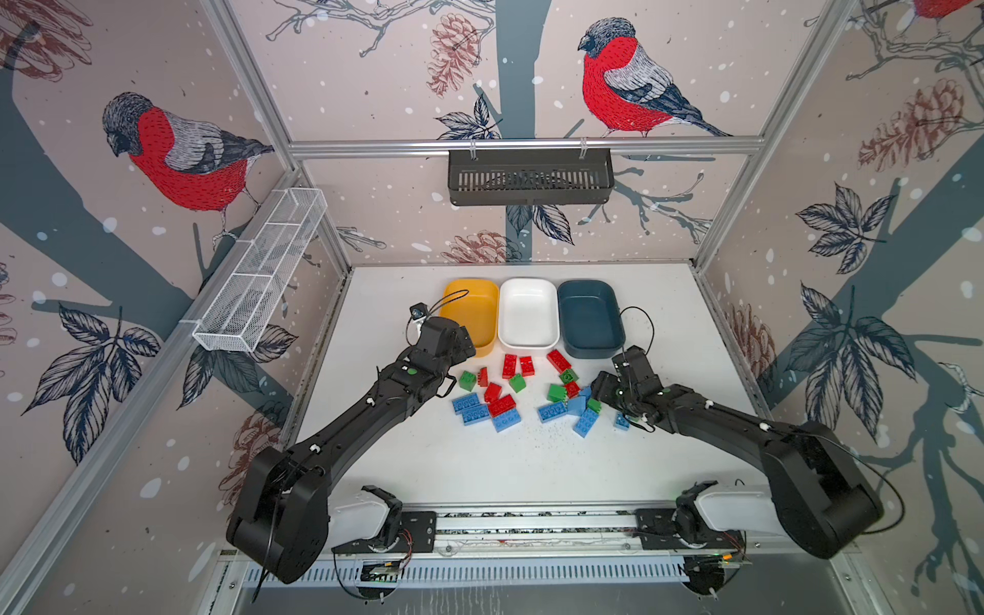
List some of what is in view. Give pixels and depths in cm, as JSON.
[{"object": "blue lego", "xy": [548, 412], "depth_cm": 89.2}, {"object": "red lego", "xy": [505, 404], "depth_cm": 90.8}, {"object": "black hanging wire basket", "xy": [487, 177], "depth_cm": 108.2}]
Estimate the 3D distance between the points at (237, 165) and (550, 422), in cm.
90.4
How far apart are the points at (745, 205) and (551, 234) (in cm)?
55.2
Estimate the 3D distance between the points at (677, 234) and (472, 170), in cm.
69.6
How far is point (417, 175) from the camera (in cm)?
102.5
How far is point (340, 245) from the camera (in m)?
1.209
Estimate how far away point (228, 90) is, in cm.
78.6
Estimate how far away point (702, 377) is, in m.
0.975
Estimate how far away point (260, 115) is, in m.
0.860
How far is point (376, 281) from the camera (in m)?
1.209
